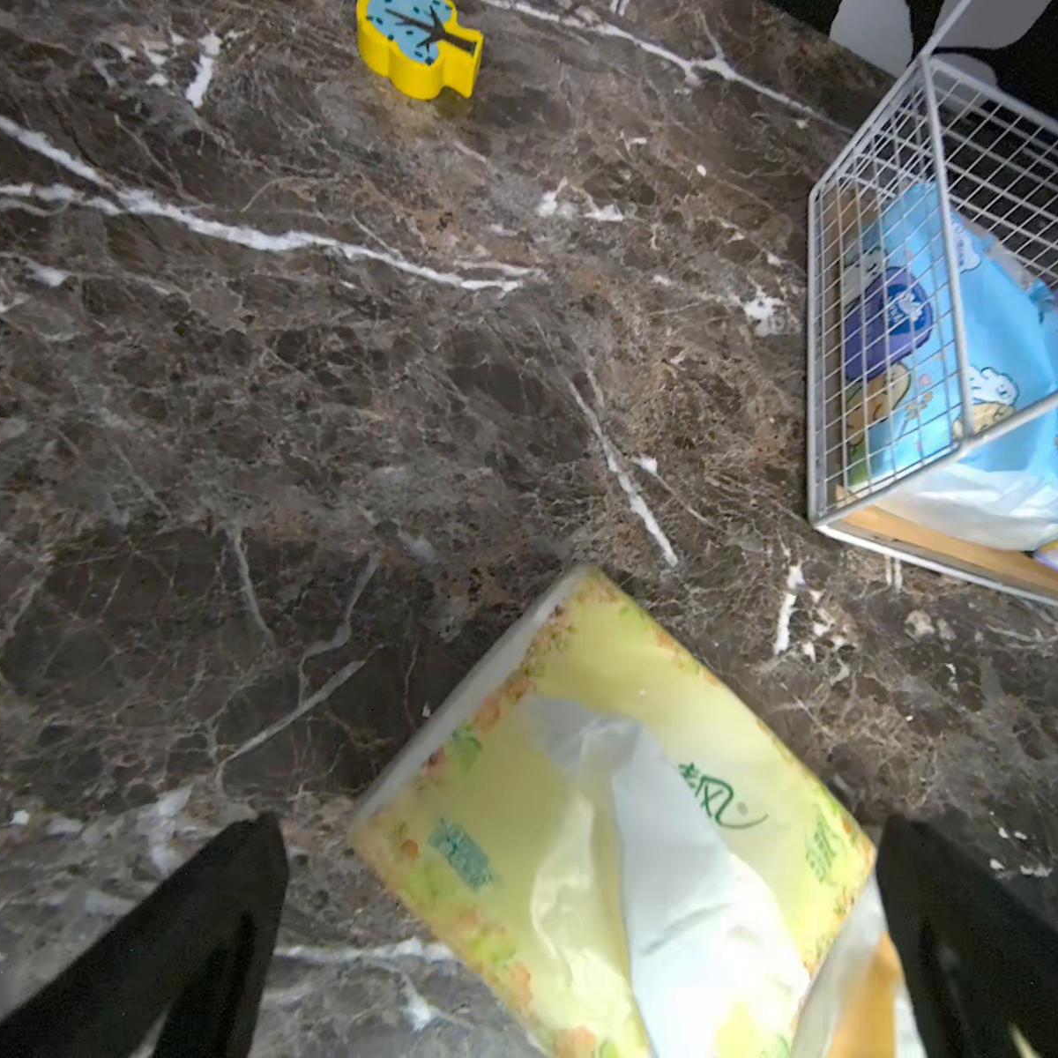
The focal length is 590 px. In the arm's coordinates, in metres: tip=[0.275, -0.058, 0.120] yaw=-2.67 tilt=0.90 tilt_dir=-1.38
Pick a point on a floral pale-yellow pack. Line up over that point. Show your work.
Floral pale-yellow pack: at (613, 806)
Where the gripper would land: (517, 823)
Gap right in the image ≈ 0.023 m
Gap up in the image ≈ 0.003 m
Image right, in the arm's axes = (cos(yaw), sin(yaw)) = (cos(-2.67), sin(-2.67)) = (-0.891, -0.454)
Image up, in the arm's axes = (-sin(yaw), cos(yaw)) = (0.454, -0.891)
Move = gap right × image right + gap up × image up = 0.023 × (-0.891, -0.454) + 0.003 × (0.454, -0.891) = (-0.019, -0.013) m
New position = tip + move = (0.275, -0.058) + (-0.019, -0.013) = (0.256, -0.071) m
Distance to move = √((-0.019)² + (-0.013)²) = 0.023 m
Already lined up (within 0.02 m)? 0.023 ≥ 0.02, so no
